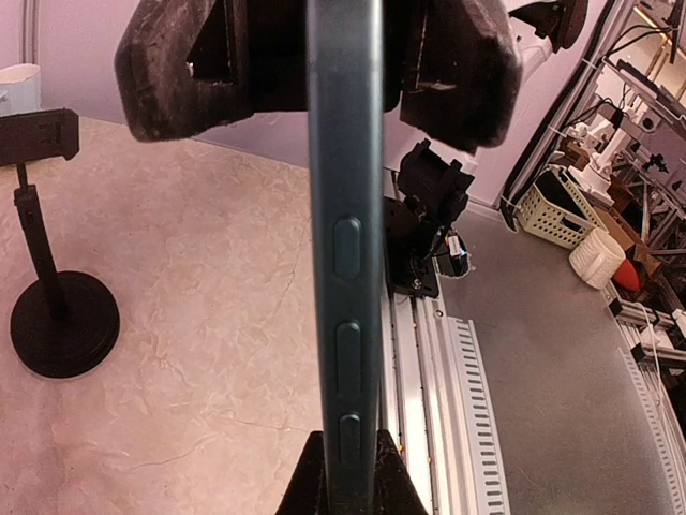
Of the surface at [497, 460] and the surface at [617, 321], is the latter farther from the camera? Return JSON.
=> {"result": true}
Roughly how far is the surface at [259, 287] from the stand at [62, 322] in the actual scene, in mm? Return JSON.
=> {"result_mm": 208}
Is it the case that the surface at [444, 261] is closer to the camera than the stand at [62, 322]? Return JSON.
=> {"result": false}
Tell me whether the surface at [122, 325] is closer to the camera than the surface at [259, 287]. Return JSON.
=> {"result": true}
